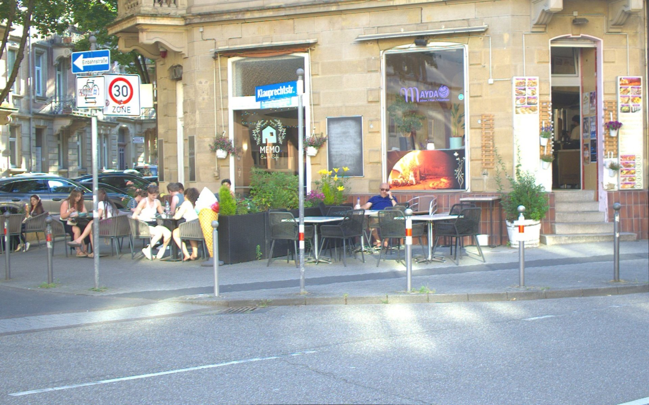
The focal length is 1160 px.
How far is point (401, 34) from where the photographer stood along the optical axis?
73.2 feet

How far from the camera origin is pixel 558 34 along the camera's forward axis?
21.3 metres

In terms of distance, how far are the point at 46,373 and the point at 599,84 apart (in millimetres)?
15321

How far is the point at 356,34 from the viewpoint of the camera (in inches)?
899

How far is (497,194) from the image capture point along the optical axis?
21.4m

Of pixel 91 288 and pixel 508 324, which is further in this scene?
pixel 91 288

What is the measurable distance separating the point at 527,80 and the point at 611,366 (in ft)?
41.5

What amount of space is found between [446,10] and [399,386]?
1449 centimetres

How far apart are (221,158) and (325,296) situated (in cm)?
1010

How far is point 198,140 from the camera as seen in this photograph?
25.0 metres

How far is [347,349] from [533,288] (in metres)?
4.97

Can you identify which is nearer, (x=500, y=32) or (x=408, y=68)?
(x=500, y=32)

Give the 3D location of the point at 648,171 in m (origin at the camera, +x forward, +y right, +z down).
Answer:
(21.55, 6.07, -0.49)

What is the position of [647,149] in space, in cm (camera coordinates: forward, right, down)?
(2153, 604, -91)

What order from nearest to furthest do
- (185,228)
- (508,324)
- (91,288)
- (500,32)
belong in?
(508,324) → (91,288) → (185,228) → (500,32)

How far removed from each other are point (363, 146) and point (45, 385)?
14499 mm

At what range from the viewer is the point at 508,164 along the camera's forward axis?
70.3ft

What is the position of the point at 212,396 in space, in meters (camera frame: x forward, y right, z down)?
(8.29, -0.79, 1.41)

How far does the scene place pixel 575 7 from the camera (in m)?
21.2

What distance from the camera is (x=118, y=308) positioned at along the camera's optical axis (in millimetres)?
14585

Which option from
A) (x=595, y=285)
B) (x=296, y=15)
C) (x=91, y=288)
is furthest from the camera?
(x=296, y=15)

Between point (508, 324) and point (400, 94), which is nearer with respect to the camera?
point (508, 324)

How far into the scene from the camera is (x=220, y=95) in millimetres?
24307
